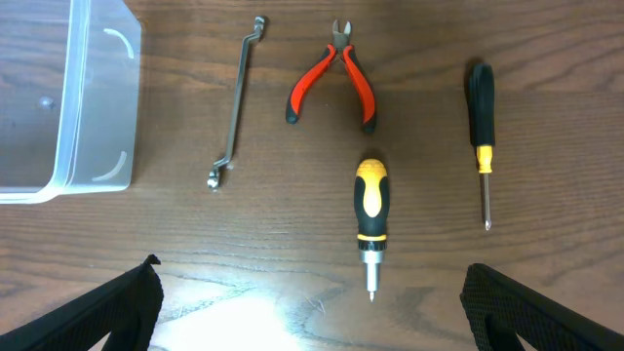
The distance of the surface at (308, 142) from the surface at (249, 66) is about 92 mm.
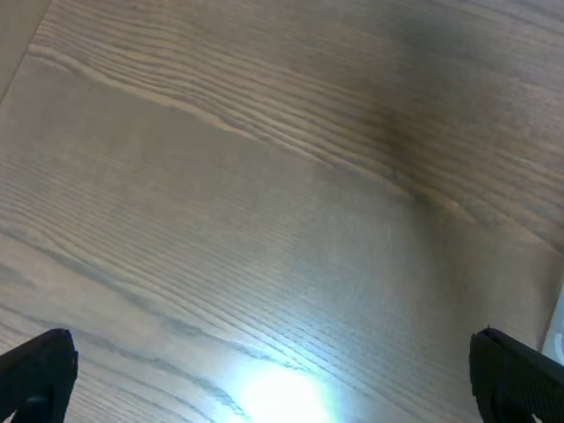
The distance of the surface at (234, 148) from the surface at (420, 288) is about 222 mm.
